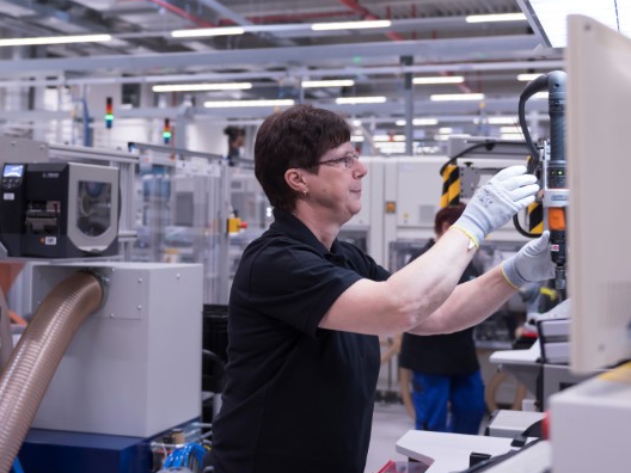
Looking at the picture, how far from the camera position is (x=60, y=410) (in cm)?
318

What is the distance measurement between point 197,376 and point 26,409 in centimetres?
95

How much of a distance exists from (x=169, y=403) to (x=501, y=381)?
12.2ft

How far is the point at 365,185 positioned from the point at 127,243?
9.33ft

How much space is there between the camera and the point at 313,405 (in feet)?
5.97

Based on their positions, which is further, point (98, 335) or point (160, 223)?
point (160, 223)

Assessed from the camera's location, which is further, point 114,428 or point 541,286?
point 541,286

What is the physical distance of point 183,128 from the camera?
343 inches

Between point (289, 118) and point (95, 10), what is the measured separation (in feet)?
30.8

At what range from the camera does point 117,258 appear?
3650mm

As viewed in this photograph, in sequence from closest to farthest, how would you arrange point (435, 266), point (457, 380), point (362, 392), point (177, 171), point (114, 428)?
point (435, 266)
point (362, 392)
point (114, 428)
point (457, 380)
point (177, 171)

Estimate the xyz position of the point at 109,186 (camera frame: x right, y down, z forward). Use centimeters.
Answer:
(-77, -18, 320)

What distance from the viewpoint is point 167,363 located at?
327 cm

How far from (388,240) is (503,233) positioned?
0.86 metres

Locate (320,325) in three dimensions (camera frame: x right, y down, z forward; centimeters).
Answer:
(1, 17, 170)

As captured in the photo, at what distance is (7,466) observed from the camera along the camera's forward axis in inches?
102

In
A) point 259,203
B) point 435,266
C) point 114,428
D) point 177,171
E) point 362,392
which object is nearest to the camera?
point 435,266

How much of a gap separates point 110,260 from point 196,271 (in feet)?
2.08

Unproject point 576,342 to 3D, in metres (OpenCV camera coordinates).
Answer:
(0.28, 0.11, 0.96)

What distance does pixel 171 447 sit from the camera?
3090mm

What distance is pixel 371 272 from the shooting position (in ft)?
7.14

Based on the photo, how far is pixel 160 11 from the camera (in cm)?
965

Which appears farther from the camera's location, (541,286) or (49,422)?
(541,286)
